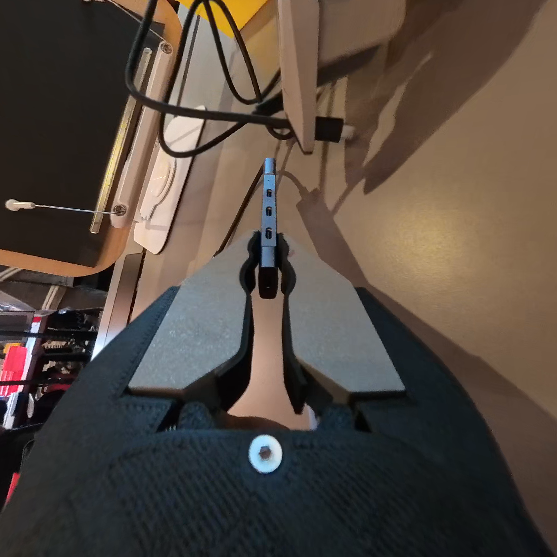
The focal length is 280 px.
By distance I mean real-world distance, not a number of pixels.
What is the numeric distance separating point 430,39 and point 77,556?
9.53 inches

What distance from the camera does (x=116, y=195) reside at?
0.906 ft

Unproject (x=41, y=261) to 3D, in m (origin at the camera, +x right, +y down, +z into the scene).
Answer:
(-0.232, -0.018, 0.262)

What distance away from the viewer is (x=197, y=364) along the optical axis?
0.071 m

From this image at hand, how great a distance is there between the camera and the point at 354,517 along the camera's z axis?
46mm

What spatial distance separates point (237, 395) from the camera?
3.07 inches

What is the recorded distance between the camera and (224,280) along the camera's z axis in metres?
0.098

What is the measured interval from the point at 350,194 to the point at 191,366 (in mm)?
148

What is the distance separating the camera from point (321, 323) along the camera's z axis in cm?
8.3

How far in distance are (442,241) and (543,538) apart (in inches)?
4.27

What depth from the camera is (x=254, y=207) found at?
0.826 feet

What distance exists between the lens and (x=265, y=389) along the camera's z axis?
0.200m

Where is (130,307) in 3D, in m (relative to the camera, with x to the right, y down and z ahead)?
(-0.238, 0.044, 0.442)

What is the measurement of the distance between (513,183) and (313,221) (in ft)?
0.353

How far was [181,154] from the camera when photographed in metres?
0.280

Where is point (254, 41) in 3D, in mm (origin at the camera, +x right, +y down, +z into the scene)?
(-30, -286, 314)
